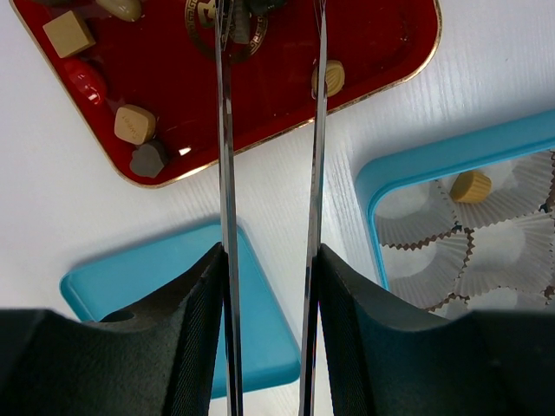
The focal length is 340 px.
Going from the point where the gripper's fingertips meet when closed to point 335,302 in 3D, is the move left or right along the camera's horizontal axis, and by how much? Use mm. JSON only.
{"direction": "right", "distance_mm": 22}

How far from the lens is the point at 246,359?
34.2 centimetres

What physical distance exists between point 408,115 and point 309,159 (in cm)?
7.7

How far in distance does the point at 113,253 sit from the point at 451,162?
0.918ft

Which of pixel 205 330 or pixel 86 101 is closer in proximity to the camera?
pixel 205 330

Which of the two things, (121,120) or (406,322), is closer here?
(406,322)

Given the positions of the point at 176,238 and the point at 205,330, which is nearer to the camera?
the point at 205,330

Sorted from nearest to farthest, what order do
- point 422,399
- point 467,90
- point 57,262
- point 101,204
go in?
point 422,399 → point 467,90 → point 101,204 → point 57,262

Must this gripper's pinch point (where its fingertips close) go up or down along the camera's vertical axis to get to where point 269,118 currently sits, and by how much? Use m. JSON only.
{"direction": "up", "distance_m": 0.084}

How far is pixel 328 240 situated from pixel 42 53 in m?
0.243

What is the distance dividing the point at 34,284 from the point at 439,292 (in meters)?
0.367

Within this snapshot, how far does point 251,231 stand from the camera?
28.5 cm

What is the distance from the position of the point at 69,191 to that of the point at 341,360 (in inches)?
10.72

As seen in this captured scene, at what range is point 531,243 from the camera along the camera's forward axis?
0.830ft

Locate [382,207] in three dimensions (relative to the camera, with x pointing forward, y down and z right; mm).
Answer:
(262, -2, 81)

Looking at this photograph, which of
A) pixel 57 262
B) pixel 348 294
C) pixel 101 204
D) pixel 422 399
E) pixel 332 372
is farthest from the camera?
pixel 57 262

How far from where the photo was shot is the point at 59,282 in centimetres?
32.2

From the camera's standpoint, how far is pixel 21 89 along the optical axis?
0.251 meters

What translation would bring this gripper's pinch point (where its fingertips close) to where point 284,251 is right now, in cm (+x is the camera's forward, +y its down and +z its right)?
(14.1, 1.7, 0.8)

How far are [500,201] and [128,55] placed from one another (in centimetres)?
28.4

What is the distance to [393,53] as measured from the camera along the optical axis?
0.222m

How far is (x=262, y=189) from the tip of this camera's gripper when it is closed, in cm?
12.5

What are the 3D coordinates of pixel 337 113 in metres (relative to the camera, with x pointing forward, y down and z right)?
(0.242, -0.068, 0.042)

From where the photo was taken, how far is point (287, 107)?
240mm

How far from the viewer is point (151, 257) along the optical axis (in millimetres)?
301

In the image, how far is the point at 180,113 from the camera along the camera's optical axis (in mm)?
249

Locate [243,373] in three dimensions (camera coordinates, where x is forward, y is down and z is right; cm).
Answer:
(34.9, 16.9, -3.6)
